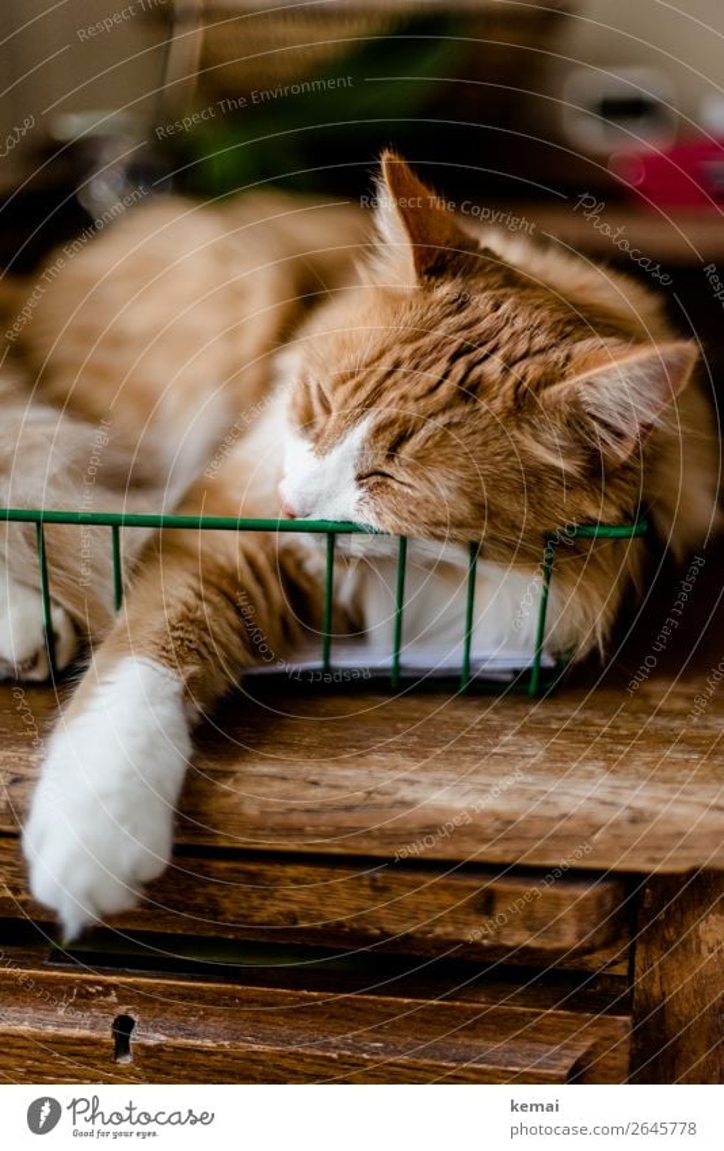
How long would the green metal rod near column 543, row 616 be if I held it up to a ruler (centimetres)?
Estimated 5 cm.
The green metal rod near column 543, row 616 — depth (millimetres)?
468 mm from the camera.
